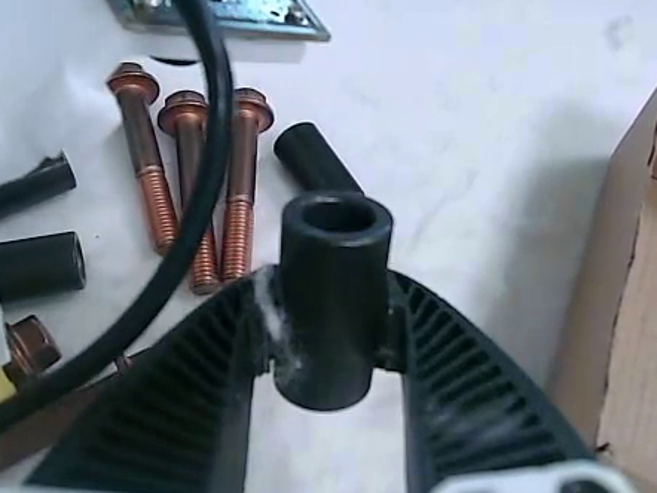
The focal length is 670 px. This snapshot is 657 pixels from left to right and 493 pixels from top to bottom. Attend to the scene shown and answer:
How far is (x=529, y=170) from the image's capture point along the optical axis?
26.7cm

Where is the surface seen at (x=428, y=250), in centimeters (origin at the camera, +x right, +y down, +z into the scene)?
(3.6, 0.1, 24.0)

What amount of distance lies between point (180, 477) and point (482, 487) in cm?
3.8

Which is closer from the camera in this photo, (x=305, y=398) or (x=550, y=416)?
(x=550, y=416)

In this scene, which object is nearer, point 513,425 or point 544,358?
point 513,425

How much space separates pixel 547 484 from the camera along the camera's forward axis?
8.0 centimetres

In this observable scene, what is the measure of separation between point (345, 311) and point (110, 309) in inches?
4.62

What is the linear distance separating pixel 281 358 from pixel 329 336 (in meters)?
0.011

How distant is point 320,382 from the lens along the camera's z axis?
13.1 centimetres

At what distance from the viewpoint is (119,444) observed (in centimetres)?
9.3

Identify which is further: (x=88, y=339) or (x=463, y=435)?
(x=88, y=339)

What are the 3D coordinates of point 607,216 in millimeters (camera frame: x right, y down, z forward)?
(99, -11, 233)

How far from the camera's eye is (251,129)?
24.3 cm

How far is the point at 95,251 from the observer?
0.229 meters

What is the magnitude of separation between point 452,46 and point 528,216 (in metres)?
0.099

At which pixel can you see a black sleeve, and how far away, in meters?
(333, 247), 0.118 meters

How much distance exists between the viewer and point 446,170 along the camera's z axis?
263mm

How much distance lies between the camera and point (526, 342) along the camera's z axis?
0.729 ft
